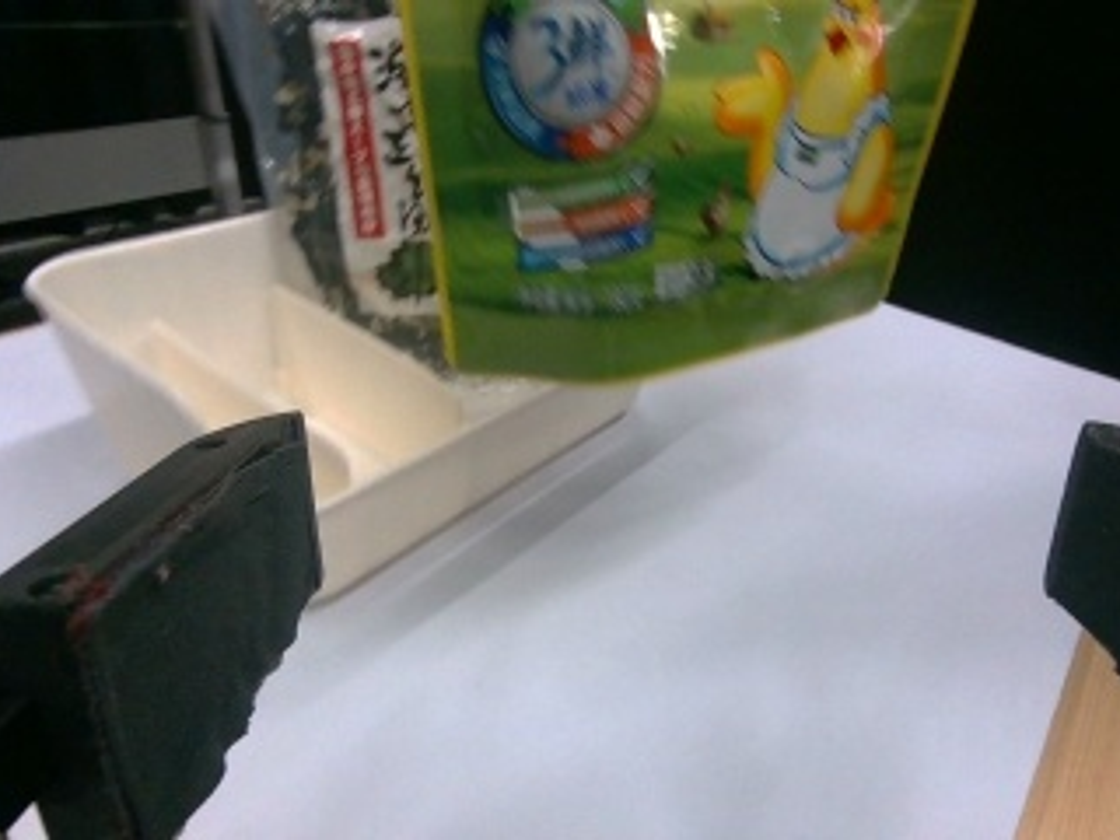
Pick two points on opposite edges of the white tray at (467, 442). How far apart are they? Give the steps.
Physical size ≈ 18.0 cm
Edge pixels: (33, 274), (485, 496)
Apparent size = √((485 - 33)² + (496 - 274)²) = 504 px
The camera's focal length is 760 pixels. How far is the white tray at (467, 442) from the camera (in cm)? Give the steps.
Distance from the camera = focal length × physical size / apparent size = 760 × 18.0 / 504 = 27.1 cm
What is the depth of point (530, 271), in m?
0.204
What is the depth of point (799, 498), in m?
0.351
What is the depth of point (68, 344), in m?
0.266
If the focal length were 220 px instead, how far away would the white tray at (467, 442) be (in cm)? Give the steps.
Distance from the camera = focal length × physical size / apparent size = 220 × 18.0 / 504 = 7.9 cm
